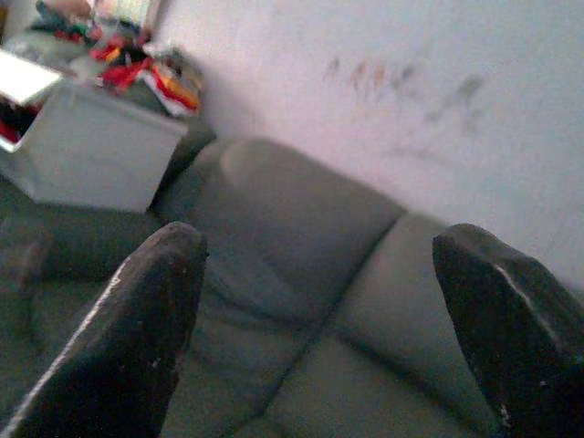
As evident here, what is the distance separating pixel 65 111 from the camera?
0.805 meters

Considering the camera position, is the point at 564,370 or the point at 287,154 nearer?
the point at 564,370

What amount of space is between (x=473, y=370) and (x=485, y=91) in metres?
0.980

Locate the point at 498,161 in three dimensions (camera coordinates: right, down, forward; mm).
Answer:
(501, -131, 869)

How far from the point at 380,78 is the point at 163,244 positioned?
3.539ft

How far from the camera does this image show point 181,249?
8.2 centimetres

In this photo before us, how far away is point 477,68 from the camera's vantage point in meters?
0.900

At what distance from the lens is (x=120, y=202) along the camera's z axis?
957mm

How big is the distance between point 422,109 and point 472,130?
0.138 metres

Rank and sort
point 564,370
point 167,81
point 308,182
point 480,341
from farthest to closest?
point 167,81, point 308,182, point 480,341, point 564,370

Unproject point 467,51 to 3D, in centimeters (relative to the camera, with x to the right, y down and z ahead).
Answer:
(44.9, -41.5, 91.3)

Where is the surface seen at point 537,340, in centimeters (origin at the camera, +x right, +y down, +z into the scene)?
(4.3, 2.2, 6.2)

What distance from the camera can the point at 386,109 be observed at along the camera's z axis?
1.027 meters

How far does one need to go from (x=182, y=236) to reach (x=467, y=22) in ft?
3.529

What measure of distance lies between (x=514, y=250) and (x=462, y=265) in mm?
11

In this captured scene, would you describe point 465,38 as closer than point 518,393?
No

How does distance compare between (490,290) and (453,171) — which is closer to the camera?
(490,290)

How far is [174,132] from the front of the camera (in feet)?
3.281

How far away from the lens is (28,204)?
81.2 centimetres

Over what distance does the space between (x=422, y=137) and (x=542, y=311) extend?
0.983 m

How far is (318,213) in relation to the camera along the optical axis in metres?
0.852

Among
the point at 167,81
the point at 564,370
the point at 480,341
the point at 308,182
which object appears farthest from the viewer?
the point at 167,81

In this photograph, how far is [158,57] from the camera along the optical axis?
1.288m
